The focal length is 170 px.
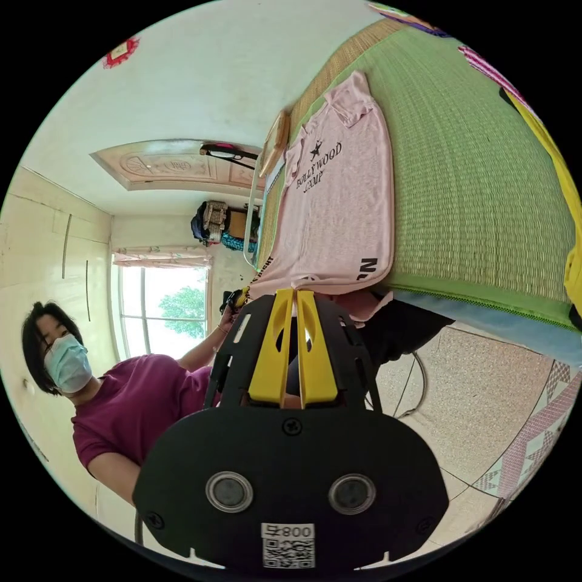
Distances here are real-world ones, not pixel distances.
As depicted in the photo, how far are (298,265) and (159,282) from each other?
3422 millimetres

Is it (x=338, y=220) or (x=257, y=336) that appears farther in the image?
(x=338, y=220)

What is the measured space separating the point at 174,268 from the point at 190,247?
497 mm

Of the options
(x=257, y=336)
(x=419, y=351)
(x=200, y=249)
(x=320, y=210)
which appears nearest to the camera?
(x=257, y=336)

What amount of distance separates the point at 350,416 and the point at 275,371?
1.37 inches

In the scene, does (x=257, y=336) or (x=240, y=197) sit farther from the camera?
(x=240, y=197)

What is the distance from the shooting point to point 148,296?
106.04 inches

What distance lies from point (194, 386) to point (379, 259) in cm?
49.6

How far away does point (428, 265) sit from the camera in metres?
0.17

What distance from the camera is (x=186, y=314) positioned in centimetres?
300.6

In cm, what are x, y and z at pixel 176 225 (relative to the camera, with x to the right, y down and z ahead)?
(-211.0, -128.9, 254.4)

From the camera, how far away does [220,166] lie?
1482 millimetres

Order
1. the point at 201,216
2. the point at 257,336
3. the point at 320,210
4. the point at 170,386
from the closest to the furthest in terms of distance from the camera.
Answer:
1. the point at 257,336
2. the point at 170,386
3. the point at 320,210
4. the point at 201,216

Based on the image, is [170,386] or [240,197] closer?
[170,386]

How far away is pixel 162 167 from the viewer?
1.27 m

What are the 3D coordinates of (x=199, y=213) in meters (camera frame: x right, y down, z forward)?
(-1.326, -1.185, 2.072)

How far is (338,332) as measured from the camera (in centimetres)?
8.5

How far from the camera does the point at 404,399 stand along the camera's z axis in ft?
2.14

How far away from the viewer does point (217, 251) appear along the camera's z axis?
296.0 cm

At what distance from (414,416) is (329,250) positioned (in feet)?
2.87

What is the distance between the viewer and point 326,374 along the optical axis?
0.219 ft

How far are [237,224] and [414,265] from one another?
2708 millimetres

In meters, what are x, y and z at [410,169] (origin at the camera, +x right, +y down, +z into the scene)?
(0.184, -0.197, 0.182)
